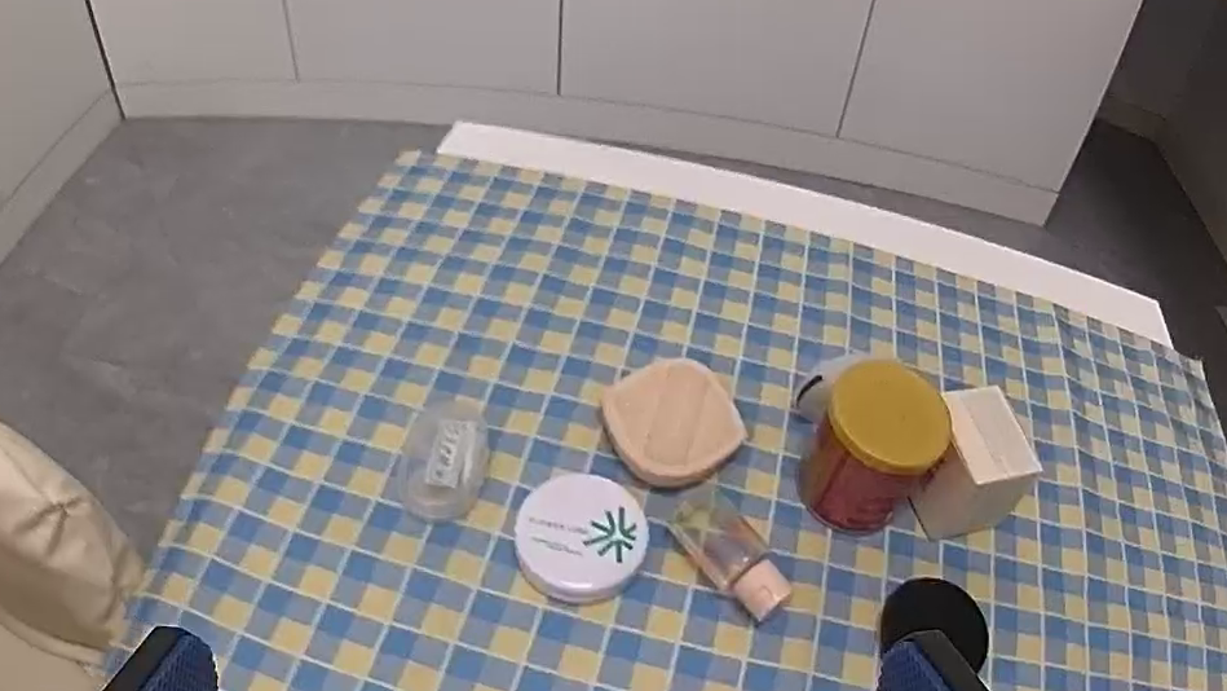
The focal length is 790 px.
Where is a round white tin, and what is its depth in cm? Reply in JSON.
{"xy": [582, 537], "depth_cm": 32.6}
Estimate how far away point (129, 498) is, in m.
0.871
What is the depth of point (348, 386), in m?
0.392
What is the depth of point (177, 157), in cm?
128.4
